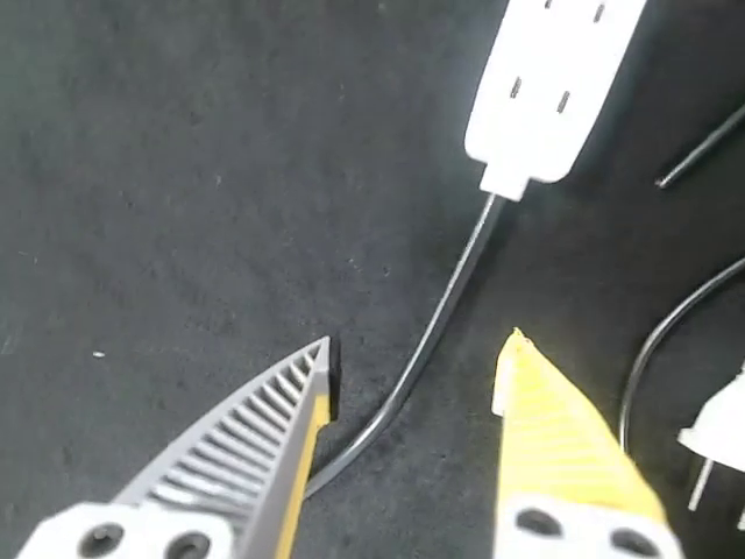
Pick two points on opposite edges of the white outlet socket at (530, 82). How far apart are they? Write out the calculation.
True size: about 2.9 cm
Edges: (486, 66), (601, 108)
Size in the image = sqrt((601 - 486)^2 + (108 - 66)^2) = 122 px
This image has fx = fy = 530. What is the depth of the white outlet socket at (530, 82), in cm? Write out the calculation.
Depth = focal length * true size / size in the image = 530 * 2.9 / 122 = 12.6 cm
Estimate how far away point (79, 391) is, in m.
0.191
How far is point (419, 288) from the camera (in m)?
0.162
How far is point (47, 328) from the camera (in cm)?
19.2
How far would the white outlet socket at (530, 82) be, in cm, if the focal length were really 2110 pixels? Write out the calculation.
Depth = focal length * true size / size in the image = 2110 * 2.9 / 122 = 50.2 cm
